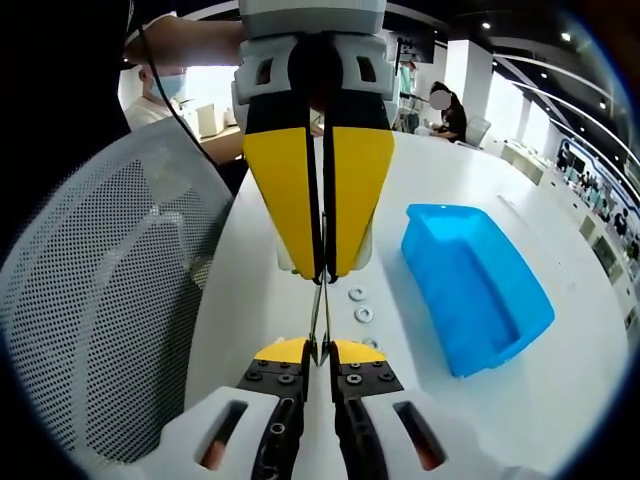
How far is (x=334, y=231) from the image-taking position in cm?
6.0

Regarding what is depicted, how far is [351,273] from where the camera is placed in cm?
19.9

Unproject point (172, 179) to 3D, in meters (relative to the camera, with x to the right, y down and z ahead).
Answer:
(-0.175, -0.077, 0.195)

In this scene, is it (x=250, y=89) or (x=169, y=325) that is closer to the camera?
(x=250, y=89)

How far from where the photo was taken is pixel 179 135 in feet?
0.65

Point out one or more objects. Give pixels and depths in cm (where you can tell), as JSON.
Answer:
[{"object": "thin metal tweezers", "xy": [318, 312]}, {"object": "blue container", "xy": [475, 285], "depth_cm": 18.5}]

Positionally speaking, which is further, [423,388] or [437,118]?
[437,118]

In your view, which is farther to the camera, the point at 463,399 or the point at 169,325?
the point at 169,325

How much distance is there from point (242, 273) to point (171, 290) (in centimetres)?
7.9

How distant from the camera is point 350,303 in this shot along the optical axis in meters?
0.17

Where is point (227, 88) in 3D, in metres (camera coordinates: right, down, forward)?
(-1.828, -3.032, 2.962)

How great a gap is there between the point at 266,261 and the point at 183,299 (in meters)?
0.10

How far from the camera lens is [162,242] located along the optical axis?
0.567ft

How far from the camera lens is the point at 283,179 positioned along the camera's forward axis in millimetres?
58

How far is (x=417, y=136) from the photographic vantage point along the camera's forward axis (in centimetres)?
67.9

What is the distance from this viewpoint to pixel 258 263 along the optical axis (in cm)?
20.3

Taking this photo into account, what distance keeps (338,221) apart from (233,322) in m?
0.14

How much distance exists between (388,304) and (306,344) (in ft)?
0.32
